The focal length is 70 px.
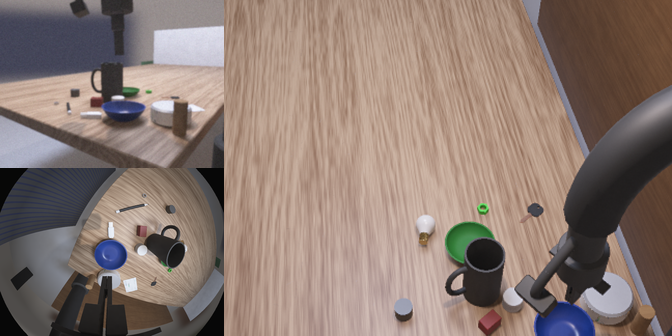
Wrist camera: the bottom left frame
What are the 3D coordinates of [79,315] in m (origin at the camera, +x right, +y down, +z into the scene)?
(-0.206, 0.400, 0.314)

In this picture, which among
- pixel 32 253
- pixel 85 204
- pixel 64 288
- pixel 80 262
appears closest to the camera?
pixel 80 262

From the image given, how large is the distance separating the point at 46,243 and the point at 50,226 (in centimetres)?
80.5

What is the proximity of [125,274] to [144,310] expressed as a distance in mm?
783

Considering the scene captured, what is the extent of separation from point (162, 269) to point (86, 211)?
866 millimetres

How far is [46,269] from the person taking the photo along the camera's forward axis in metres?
1.068

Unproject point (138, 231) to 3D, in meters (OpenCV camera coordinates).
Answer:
(0.078, -0.061, 0.202)

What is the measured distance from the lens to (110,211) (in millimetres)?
195

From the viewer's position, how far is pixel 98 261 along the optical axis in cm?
22.7

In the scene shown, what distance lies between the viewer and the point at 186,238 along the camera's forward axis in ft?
0.678

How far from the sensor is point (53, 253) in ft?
3.045

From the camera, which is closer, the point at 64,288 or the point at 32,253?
the point at 64,288

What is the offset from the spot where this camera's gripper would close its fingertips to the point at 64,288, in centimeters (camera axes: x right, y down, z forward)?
(-33.8, 22.0, 29.7)

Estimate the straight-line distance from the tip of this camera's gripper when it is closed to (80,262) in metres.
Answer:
0.192

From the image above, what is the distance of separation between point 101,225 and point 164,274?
0.333 meters

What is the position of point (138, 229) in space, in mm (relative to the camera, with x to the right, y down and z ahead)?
(79, -66, 207)

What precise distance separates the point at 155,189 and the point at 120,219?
0.579 ft

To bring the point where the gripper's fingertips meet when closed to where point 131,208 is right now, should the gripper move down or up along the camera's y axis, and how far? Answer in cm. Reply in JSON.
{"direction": "up", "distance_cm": 17.1}

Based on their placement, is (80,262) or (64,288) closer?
(80,262)

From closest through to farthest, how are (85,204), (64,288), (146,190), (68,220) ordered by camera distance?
(146,190), (64,288), (68,220), (85,204)

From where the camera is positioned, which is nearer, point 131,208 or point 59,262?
point 131,208

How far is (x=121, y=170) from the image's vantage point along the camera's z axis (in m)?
0.498

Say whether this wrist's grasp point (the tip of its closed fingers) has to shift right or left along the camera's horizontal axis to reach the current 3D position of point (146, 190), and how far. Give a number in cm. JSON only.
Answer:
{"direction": "right", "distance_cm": 12.0}

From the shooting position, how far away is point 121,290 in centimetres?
30.7

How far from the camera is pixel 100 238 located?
0.226 metres

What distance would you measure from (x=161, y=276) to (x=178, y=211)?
29.5 cm

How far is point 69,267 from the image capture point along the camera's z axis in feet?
3.272
